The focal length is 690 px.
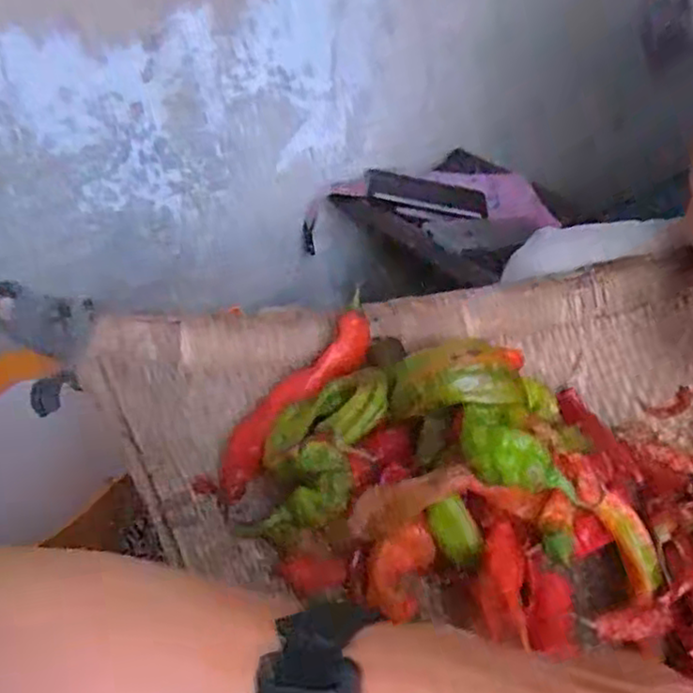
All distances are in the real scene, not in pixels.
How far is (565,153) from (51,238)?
82.7cm

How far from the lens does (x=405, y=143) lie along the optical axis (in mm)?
1048

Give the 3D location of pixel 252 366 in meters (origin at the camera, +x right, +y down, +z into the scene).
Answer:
(-0.065, 0.014, 0.476)

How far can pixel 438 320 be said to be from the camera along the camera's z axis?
479 mm

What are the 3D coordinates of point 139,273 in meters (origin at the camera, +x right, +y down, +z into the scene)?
(-0.261, -0.092, 0.877)

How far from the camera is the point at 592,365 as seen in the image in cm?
55.4

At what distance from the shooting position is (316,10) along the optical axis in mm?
841

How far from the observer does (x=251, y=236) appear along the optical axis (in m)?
0.94

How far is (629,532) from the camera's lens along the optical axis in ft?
1.23

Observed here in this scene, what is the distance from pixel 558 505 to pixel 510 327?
0.18 m

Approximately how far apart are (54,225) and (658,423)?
0.65m

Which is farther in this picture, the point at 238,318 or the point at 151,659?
the point at 238,318

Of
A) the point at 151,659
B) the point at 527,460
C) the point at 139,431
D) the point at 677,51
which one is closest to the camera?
the point at 151,659

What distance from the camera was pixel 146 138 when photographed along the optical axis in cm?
76.7

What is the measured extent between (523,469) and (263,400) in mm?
183

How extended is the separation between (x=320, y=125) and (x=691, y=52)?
3.252ft

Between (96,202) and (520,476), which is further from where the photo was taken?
(96,202)

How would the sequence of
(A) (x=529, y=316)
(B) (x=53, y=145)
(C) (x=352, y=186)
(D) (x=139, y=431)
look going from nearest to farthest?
1. (D) (x=139, y=431)
2. (A) (x=529, y=316)
3. (B) (x=53, y=145)
4. (C) (x=352, y=186)

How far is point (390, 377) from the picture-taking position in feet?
1.29

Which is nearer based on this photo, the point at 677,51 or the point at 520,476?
the point at 520,476

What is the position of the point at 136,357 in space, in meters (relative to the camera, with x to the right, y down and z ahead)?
(-0.138, 0.007, 0.458)

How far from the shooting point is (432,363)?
1.234 ft

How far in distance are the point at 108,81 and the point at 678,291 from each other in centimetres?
58.9
